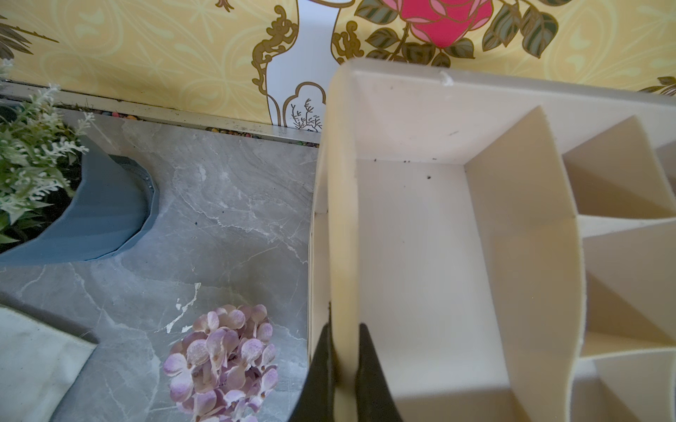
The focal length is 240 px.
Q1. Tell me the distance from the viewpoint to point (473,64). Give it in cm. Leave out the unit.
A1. 28.7

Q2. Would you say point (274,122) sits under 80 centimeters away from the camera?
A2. Yes.

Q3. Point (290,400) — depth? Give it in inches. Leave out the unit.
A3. 11.3

